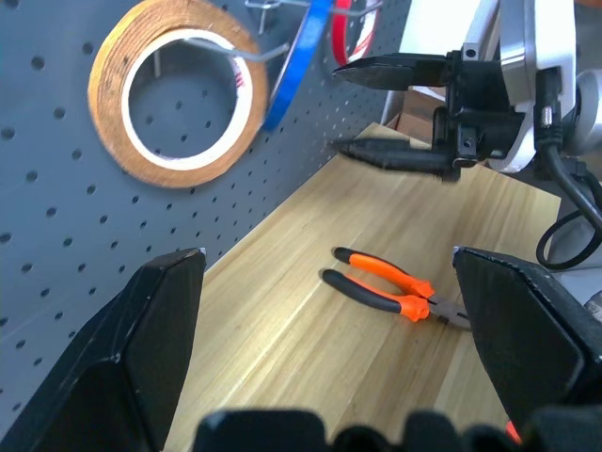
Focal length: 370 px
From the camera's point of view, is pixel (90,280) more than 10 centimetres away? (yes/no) Yes
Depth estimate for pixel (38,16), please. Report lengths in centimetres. About 15.7 centimetres
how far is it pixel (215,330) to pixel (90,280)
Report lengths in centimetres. About 11.5 centimetres
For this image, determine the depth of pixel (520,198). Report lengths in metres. About 0.509 metres
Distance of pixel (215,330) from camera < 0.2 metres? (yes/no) No
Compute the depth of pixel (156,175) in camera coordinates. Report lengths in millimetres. About 242 millimetres
